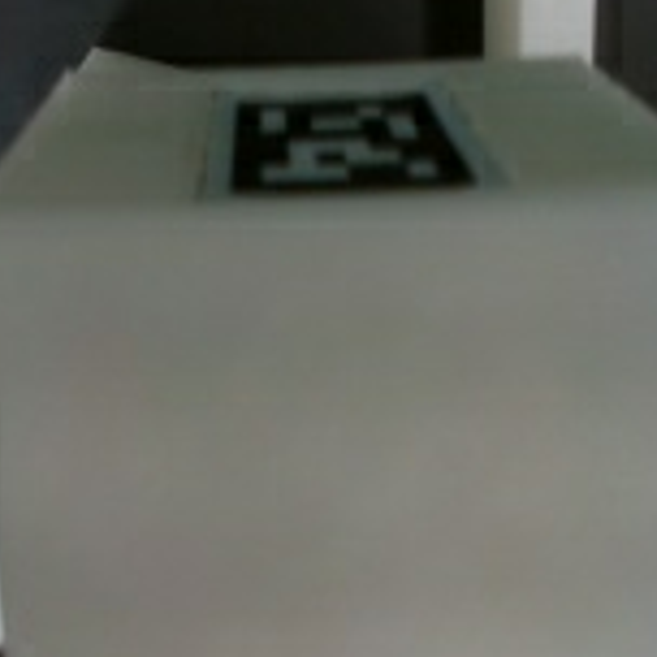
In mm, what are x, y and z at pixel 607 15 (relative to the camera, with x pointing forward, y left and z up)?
(219, -86, 55)

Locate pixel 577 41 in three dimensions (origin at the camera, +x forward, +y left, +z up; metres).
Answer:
(0.188, -0.066, 0.043)

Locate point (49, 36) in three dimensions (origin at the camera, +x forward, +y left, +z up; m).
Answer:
(0.199, 0.083, 0.049)

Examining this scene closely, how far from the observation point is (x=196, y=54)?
20.5cm

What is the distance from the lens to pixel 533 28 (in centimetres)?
18.8

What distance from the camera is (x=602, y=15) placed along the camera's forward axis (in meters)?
0.219

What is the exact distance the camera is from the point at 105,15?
0.199 m

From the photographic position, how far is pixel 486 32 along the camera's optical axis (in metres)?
0.209

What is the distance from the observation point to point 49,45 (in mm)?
199

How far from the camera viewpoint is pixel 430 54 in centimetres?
21.4

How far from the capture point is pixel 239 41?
0.206m

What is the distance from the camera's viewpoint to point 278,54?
0.682 ft
